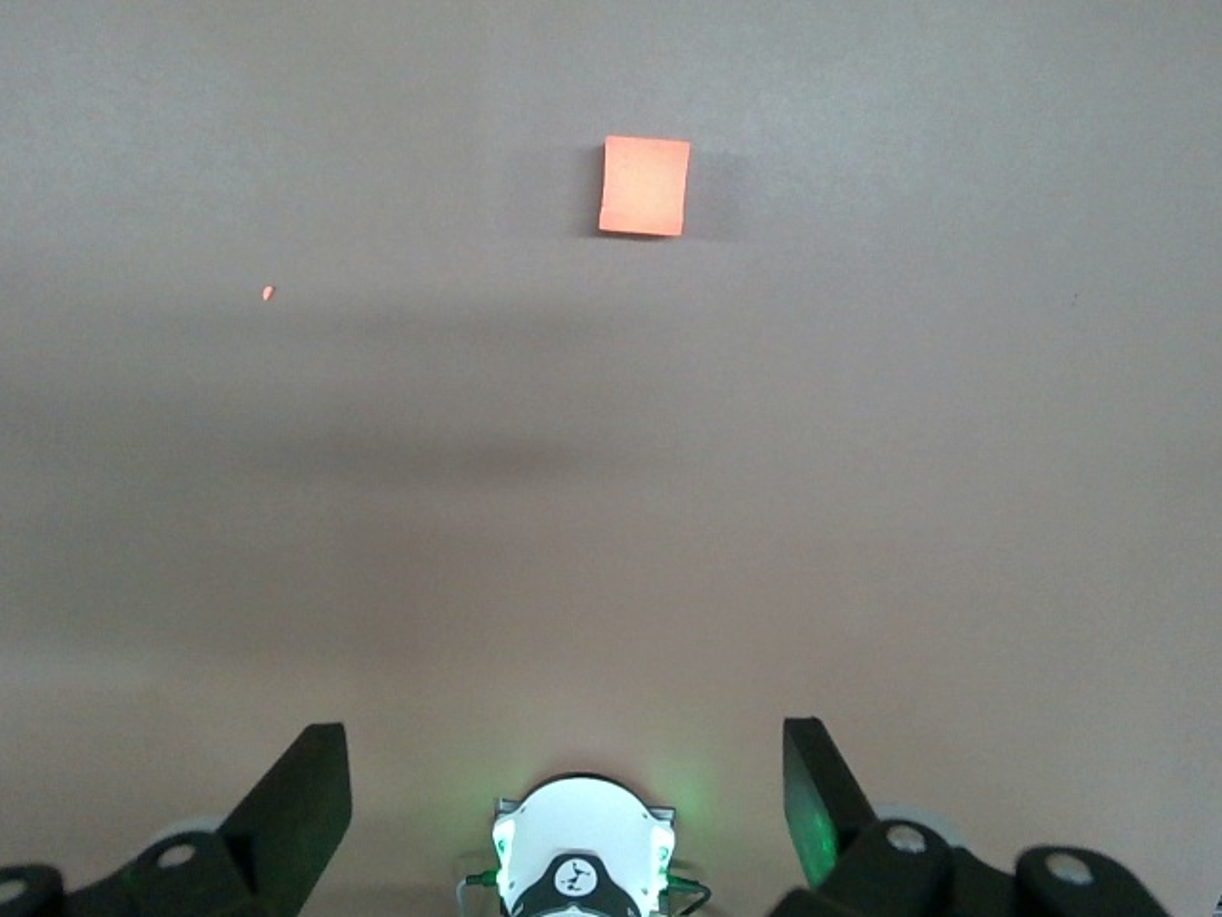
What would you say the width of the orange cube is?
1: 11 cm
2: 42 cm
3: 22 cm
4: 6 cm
4
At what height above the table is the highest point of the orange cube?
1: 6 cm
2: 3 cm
1
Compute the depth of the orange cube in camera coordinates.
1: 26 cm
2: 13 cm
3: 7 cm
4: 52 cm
4
